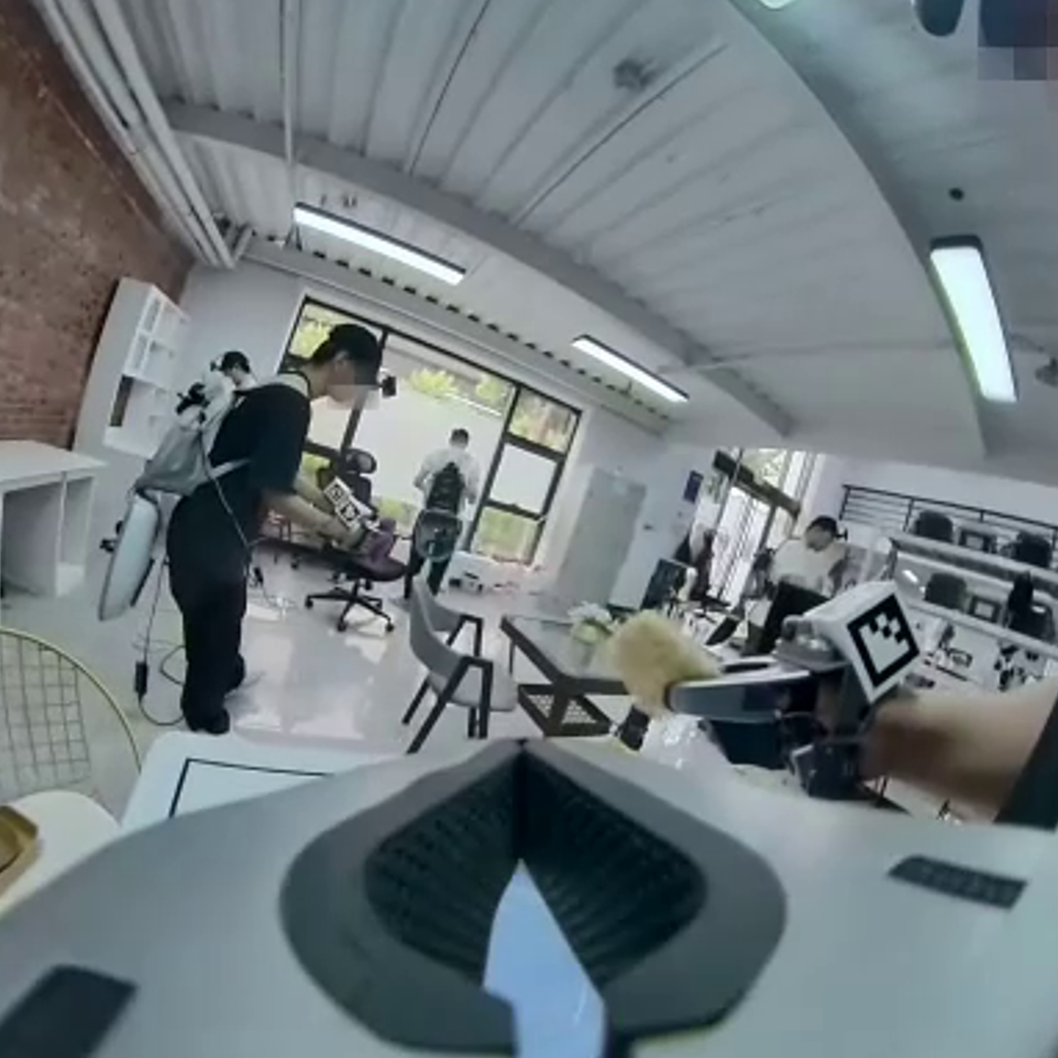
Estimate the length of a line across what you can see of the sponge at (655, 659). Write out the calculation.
True size ≈ 5.7 cm
Edges: (624, 681), (686, 638)
Size in pixels = √((686 - 624)² + (681 - 638)²) = 75 px
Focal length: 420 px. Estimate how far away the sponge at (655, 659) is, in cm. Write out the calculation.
Distance from the camera = focal length · true size / size in pixels = 420 · 5.7 / 75 = 31.9 cm
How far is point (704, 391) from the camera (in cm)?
378.2
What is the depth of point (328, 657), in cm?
224.8
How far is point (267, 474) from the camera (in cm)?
102.9
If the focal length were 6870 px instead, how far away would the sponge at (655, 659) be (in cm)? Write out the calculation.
Distance from the camera = focal length · true size / size in pixels = 6870 · 5.7 / 75 = 522.1 cm
